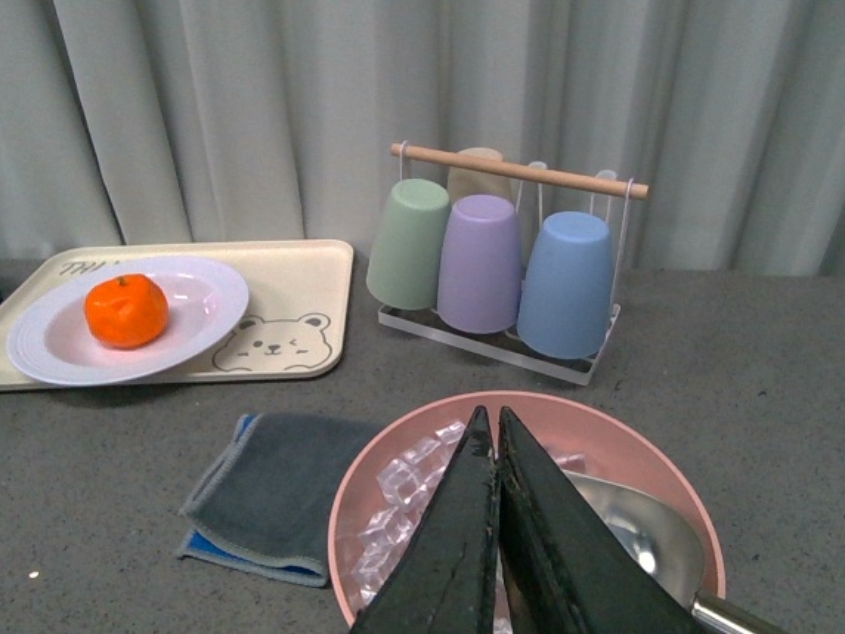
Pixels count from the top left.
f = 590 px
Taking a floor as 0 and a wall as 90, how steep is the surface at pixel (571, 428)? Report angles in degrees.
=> 81°.
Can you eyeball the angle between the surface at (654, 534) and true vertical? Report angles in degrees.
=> 58°.
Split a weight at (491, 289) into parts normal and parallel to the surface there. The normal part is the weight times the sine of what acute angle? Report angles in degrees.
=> 3°.
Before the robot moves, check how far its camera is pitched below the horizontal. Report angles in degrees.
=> 33°.
